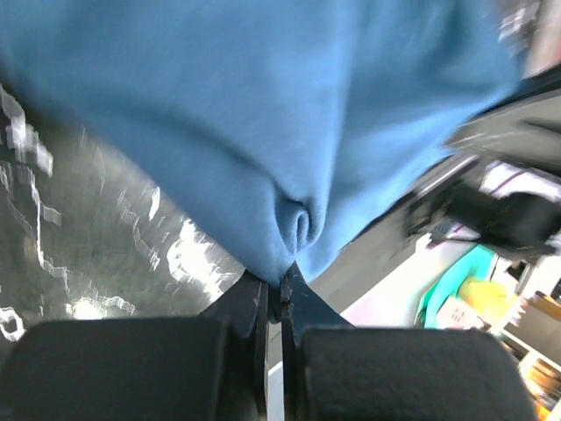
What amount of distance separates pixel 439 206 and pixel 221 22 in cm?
42.7

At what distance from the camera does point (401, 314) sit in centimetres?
63.1

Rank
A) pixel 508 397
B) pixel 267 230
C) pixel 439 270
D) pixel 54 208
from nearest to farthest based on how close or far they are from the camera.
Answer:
pixel 508 397 < pixel 267 230 < pixel 54 208 < pixel 439 270

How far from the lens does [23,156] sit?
174 mm

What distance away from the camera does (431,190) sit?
469mm

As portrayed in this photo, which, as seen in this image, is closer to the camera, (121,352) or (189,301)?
(121,352)

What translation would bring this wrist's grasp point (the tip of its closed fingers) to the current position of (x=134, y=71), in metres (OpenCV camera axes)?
(-0.064, -0.083, 0.002)

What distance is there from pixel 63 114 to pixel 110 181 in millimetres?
45

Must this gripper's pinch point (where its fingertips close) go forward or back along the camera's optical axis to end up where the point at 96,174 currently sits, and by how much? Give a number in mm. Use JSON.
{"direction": "forward", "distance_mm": 51}

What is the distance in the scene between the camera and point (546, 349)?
226.6 cm

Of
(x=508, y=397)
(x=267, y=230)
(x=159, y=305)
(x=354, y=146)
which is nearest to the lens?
(x=508, y=397)

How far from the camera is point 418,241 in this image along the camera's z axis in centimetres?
52.2

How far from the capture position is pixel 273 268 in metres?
0.117

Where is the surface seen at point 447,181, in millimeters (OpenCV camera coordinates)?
(235, -45, 483)

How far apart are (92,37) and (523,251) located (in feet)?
1.560

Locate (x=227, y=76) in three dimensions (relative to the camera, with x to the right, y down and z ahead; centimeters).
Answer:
(-2.4, -5.9, 14.8)

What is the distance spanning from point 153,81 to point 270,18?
59mm

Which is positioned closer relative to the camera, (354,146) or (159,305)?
(354,146)

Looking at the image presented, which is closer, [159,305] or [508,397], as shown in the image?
[508,397]

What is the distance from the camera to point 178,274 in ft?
0.895

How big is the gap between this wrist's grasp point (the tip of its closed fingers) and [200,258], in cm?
14.5

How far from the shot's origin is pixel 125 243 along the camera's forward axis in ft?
0.760

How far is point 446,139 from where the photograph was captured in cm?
17.6

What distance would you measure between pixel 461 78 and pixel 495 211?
1.167 feet

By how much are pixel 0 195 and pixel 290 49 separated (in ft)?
0.541

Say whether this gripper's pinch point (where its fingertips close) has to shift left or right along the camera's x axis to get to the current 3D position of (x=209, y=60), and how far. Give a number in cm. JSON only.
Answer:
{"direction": "left", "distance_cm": 3.0}

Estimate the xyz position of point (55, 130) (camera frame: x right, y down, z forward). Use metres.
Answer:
(-0.119, -0.044, 0.177)
